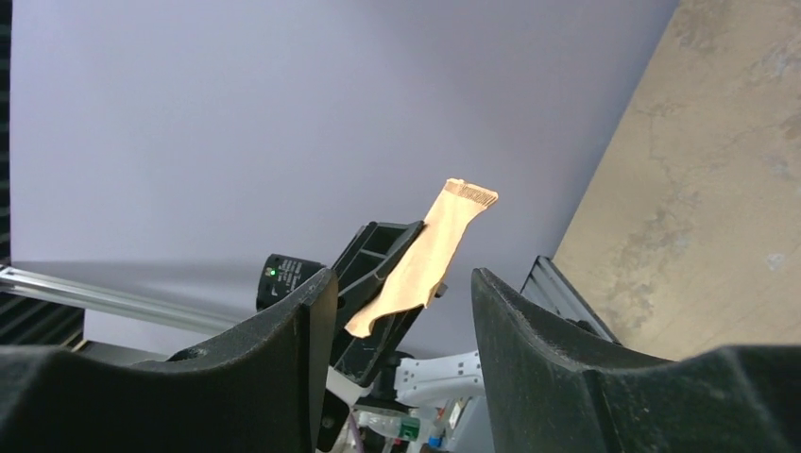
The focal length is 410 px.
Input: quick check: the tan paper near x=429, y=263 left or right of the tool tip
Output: right
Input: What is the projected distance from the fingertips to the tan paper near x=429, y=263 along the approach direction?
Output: roughly 0.027 m
